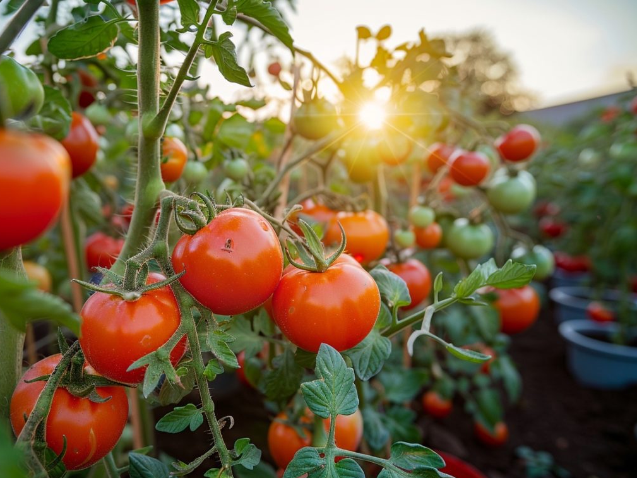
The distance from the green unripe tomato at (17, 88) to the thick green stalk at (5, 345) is 21 centimetres.
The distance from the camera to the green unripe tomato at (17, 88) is 39 centimetres.
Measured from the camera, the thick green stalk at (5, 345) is 46 centimetres away.
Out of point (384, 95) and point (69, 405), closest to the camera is point (69, 405).
